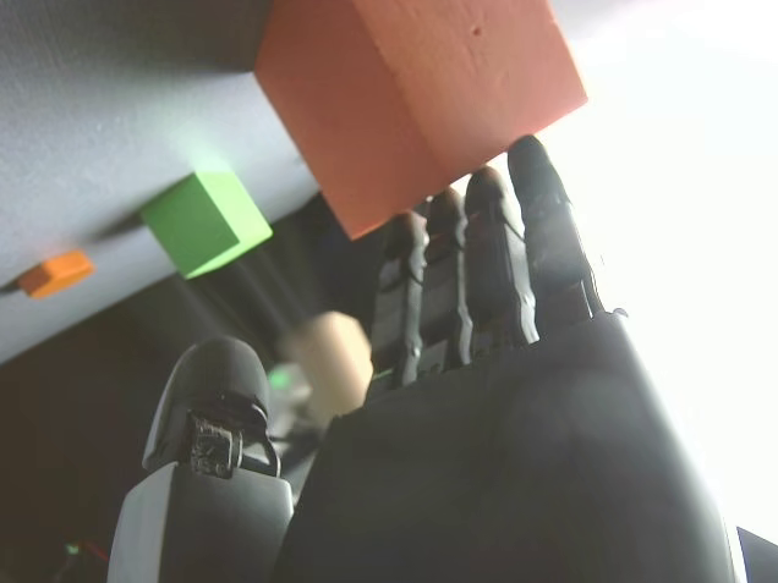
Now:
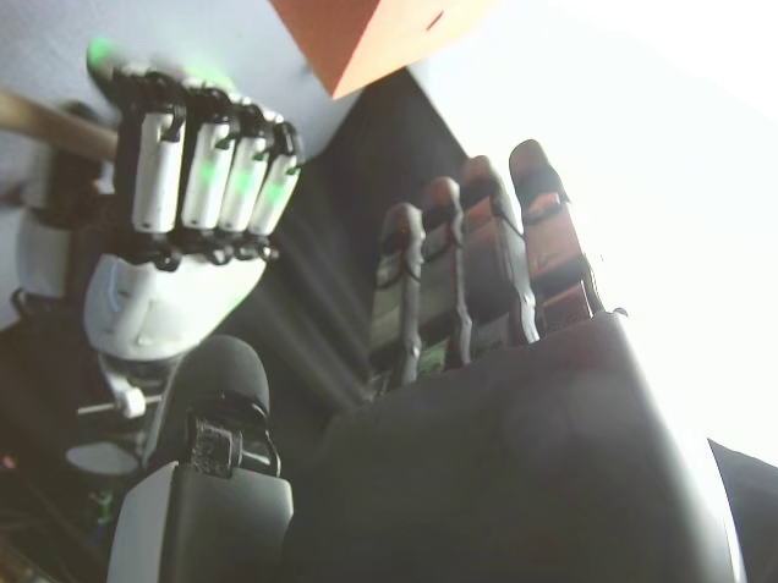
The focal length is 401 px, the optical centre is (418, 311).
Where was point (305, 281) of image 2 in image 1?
[276, 335]
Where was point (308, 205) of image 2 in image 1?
[283, 261]
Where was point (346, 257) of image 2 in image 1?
[319, 311]
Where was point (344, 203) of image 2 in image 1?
[318, 258]
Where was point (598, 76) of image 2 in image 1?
[560, 172]
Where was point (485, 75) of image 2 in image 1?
hidden
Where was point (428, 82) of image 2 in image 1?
hidden
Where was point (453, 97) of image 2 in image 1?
hidden
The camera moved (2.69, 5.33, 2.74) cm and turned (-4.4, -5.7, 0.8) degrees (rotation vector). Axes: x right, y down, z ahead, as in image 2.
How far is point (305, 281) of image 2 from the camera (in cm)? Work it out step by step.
In image 1: (276, 335)
Lens distortion: small
With the camera's turn undone = (276, 335) rotated by (4.4, 5.7, -0.8) degrees = (320, 306)
Parallax in y = 306 - 281 = 25 px
Pixels from centre = 306 - 311 = -5 px
Depth = (focal length * move down - pixels from centre * move ahead) / parallax = (401 * 5.33 - (-5) * 2.74) / 25 = (2137.33 - (-13.7)) / 25 = 2151.03 / 25 = 86.0 cm
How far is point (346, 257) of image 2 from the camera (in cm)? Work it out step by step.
In image 1: (319, 311)
Lens distortion: small
With the camera's turn undone = (319, 311) rotated by (4.4, 5.7, -0.8) degrees = (360, 282)
Parallax in y = 282 - 257 = 25 px
Pixels from centre = 282 - 311 = -29 px
Depth = (focal length * move down - pixels from centre * move ahead) / parallax = (401 * 5.33 - (-29) * 2.74) / 25 = (2137.33 - (-79.46)) / 25 = 2216.79 / 25 = 88.7 cm
